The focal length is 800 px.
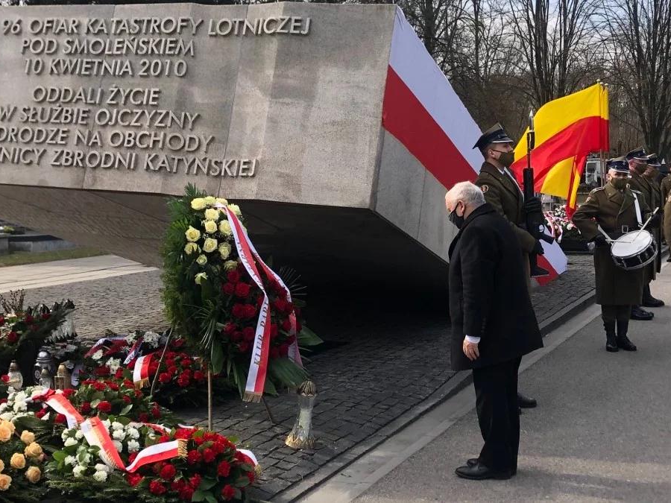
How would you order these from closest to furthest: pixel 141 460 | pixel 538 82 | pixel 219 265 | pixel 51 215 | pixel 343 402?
1. pixel 141 460
2. pixel 219 265
3. pixel 343 402
4. pixel 51 215
5. pixel 538 82

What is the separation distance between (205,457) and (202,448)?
6cm

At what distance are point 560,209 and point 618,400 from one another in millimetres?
14019

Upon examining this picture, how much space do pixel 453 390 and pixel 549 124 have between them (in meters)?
6.87

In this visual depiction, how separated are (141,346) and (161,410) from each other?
5.10ft

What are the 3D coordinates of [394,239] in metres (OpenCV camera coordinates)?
(0.54, -0.11, 7.26)

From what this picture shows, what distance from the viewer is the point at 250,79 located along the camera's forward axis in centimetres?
665

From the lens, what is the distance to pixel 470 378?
22.2 feet

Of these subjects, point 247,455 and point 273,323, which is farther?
point 273,323

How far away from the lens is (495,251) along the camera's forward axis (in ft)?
14.7

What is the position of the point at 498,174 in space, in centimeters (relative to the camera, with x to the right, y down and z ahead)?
(121, -57, 590)

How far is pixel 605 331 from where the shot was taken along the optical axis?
27.9 feet

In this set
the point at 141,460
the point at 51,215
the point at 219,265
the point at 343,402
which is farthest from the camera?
the point at 51,215

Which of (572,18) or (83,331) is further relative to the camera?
(572,18)

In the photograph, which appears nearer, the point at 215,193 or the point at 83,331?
the point at 215,193

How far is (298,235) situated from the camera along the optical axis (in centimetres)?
789

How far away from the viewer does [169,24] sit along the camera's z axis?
6.94 m

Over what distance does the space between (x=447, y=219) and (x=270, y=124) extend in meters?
2.37

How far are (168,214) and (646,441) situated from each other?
178 inches

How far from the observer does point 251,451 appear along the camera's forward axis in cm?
495

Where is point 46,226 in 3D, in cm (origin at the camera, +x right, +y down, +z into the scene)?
(-326, -29, 929)

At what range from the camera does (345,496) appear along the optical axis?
441 cm

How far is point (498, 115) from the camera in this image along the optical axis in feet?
89.5
